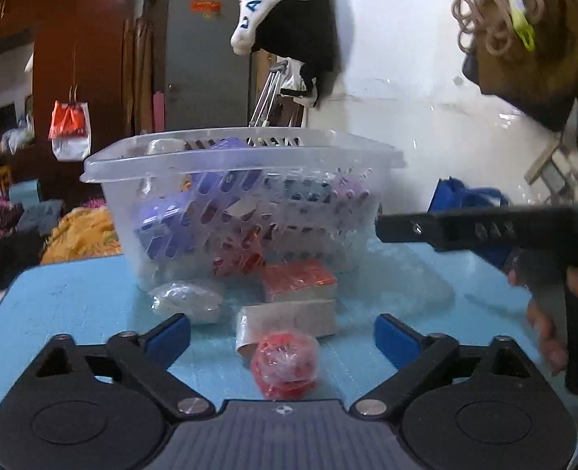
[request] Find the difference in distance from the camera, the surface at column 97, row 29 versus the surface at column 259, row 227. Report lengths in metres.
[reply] ~1.232 metres
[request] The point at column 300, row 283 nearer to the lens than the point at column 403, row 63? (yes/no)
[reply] yes
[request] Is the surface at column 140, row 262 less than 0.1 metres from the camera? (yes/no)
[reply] no
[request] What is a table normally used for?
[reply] Putting things on
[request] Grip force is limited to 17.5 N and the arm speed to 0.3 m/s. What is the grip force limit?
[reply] The grip force limit is 17.5 N.
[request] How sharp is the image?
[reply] The image is rather soft, with fine details smeared.
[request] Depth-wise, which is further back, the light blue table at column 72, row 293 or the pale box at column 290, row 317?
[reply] the light blue table
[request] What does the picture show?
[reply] A black gripper reaches over a blue table holding a few small items and a clear-sided bin of wrapped items, with bags hanging behind.
